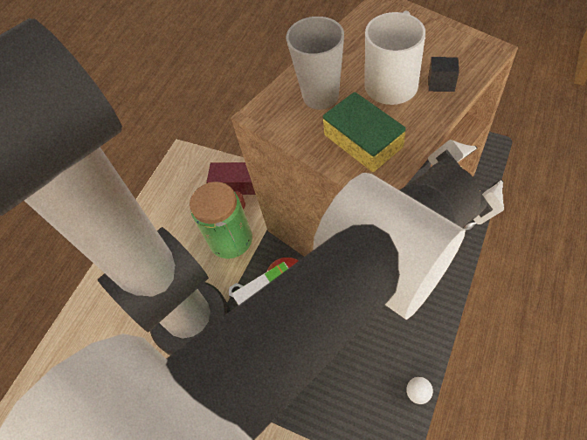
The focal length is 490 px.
* **the sponge near (x=363, y=131) camera range:** 59.1 centimeters
* **estimated depth of the ball near (x=419, y=390):** 72.6 centimeters
* **d(pixel (x=200, y=252), the ball near (x=419, y=390)):** 46.6 centimeters
* **how much farther pixel (x=222, y=141) is than pixel (x=200, y=252):** 115.9 centimeters
* **depth of pixel (x=222, y=315):** 83.1 centimeters
* **direct distance the jar near (x=221, y=219)–the sponge near (x=363, y=131):** 31.8 centimeters
